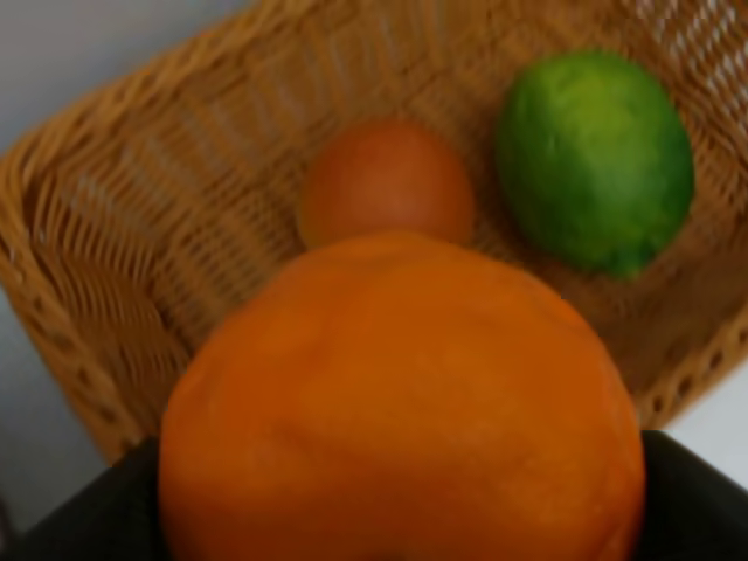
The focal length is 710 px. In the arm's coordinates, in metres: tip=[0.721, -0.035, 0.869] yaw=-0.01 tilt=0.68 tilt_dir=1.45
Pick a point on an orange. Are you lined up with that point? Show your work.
Orange: at (397, 399)
Spot straight below the gripper: (398, 458)
Gap right in the picture: about -0.005 m
Gap up in the picture: about 0.006 m
Picture right, in the arm's axes = (cos(yaw), sin(yaw)) = (cos(-0.01), sin(-0.01)) = (1.000, -0.010)
Picture up, in the arm's axes = (-sin(yaw), cos(yaw)) = (0.010, 1.000)
Move = gap right * picture right + gap up * picture up = -0.005 * (1.000, -0.010) + 0.006 * (0.010, 1.000) = (-0.005, 0.006) m
Goal = tip + move = (0.721, -0.035) + (-0.005, 0.006) = (0.716, -0.029) m
Distance to move = sqrt((-0.005)^2 + 0.006^2) = 0.008 m
Lined up (within 0.02 m)? 0.008 < 0.02, so yes
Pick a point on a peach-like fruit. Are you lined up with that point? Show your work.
Peach-like fruit: at (386, 184)
Spot straight below the gripper: (398, 458)
Gap right in the picture: about 0.007 m
Gap up in the picture: about 0.091 m
Picture right, in the arm's axes = (cos(yaw), sin(yaw)) = (cos(-0.01), sin(-0.01)) = (1.000, -0.010)
Picture up, in the arm's axes = (-sin(yaw), cos(yaw)) = (0.010, 1.000)
Move = gap right * picture right + gap up * picture up = 0.007 * (1.000, -0.010) + 0.091 * (0.010, 1.000) = (0.008, 0.091) m
Goal = tip + move = (0.721, -0.035) + (0.008, 0.091) = (0.729, 0.056) m
Distance to move = sqrt(0.008^2 + 0.091^2) = 0.091 m
Lined up (within 0.02 m)? 0.091 >= 0.02, so no
